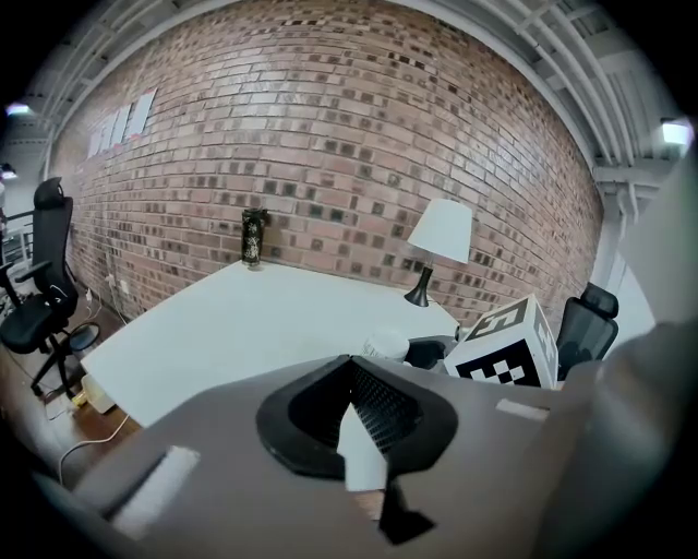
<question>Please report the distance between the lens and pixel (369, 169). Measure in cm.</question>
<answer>54.0 cm</answer>
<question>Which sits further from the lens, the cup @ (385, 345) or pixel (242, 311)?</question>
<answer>pixel (242, 311)</answer>
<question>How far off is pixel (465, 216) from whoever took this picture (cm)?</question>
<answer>43.1 cm</answer>
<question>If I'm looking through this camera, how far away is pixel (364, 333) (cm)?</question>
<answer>35.4 cm</answer>
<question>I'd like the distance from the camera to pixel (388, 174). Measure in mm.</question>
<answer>548 mm</answer>
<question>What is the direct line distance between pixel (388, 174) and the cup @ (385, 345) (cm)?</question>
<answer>59.9 cm</answer>
